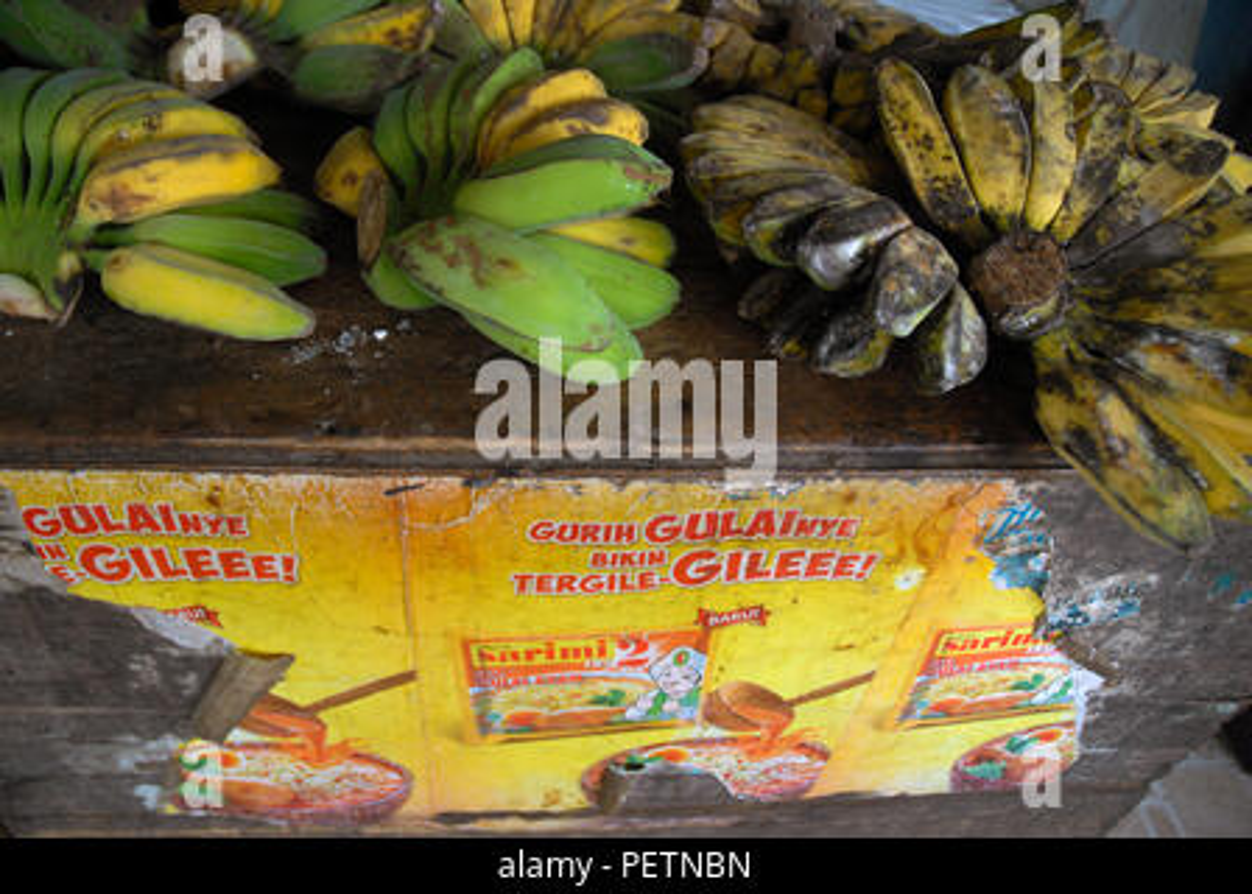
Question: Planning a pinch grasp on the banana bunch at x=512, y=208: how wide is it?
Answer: 19.2 cm

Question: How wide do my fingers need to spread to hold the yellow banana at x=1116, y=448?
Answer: 4.2 cm

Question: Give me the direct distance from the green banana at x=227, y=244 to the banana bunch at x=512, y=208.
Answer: 16.9 cm

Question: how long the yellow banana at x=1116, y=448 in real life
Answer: 13.5 cm

